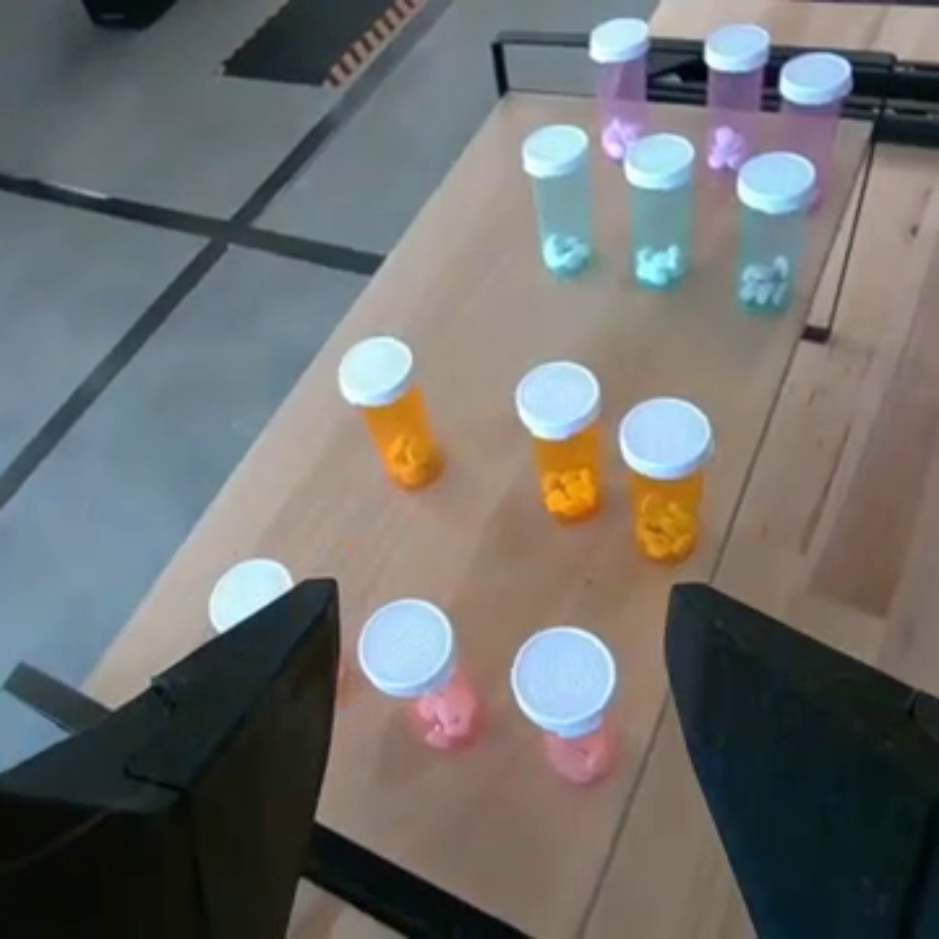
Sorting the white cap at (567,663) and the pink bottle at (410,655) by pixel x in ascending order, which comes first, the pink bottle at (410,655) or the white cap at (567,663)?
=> the pink bottle
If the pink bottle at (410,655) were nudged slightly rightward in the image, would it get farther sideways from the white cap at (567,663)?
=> no
